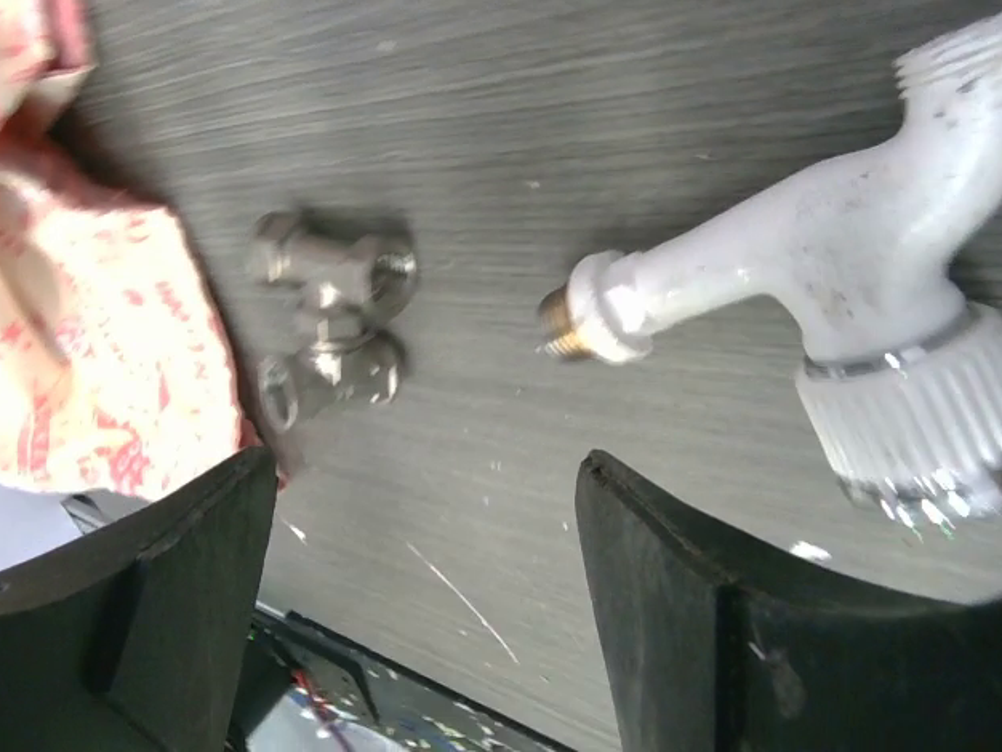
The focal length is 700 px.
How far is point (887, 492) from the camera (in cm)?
13.1
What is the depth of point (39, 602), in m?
0.066
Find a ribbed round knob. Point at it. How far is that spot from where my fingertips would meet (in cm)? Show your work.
Where the fingertips would meet: at (420, 460), depth ≈ 14.9 cm
Ribbed round knob: at (935, 431), depth ≈ 12.2 cm
Forward = object depth - fingertip depth = 12.2 - 14.9 = -2.7 cm
Right of the fingertips ≈ 9.2 cm
Down from the fingertips ≈ -0.8 cm
Distance = √(forward² + right² + down²) = √((-2.7)² + 9.2² + (-0.8)²) = 9.6 cm
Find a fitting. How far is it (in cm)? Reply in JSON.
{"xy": [916, 383], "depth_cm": 12.2}
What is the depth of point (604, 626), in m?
0.127
